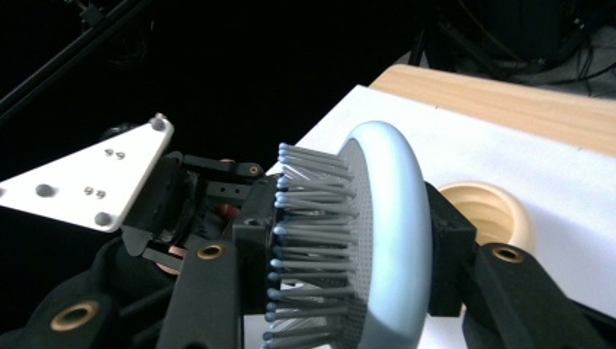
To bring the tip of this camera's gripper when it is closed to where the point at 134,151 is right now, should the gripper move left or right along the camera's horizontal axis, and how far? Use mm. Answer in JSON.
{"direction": "left", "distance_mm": 101}

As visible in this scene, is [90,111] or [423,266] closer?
[423,266]

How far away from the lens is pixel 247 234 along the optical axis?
0.073 meters

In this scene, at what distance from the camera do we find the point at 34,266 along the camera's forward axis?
1021 millimetres

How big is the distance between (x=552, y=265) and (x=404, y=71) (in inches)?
18.02

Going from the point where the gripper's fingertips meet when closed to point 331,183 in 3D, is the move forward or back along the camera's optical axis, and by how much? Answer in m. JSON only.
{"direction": "back", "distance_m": 0.023}

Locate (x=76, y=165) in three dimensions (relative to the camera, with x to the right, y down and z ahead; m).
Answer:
(-0.122, -0.005, 0.165)

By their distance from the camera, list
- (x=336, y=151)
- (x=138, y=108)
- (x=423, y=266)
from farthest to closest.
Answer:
(x=138, y=108) → (x=336, y=151) → (x=423, y=266)

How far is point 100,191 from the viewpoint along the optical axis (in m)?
0.162

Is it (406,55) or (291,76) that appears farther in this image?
(406,55)

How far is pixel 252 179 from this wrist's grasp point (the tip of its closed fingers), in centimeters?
11.7

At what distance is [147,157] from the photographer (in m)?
0.167

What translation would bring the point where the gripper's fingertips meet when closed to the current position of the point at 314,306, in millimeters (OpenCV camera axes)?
(-7, 26, -34)

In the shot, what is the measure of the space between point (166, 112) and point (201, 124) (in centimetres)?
12.2

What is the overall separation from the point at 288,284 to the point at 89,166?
14.3 cm

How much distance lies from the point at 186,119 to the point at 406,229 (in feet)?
3.702

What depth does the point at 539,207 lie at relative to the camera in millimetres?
341

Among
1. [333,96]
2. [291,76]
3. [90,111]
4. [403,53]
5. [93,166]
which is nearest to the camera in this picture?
[93,166]

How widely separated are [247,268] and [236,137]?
1177 mm

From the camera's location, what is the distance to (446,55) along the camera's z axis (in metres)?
1.441

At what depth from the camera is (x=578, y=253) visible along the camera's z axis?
0.298 meters

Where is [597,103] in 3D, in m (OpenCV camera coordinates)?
(0.372, -0.090, 0.402)

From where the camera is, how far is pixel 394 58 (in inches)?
59.66

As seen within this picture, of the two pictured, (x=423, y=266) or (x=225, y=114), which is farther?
(x=225, y=114)

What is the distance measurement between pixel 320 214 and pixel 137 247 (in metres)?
0.164

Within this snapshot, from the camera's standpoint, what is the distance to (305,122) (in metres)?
1.364

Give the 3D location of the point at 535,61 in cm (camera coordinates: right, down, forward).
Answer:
(93.4, -46.2, 128.5)
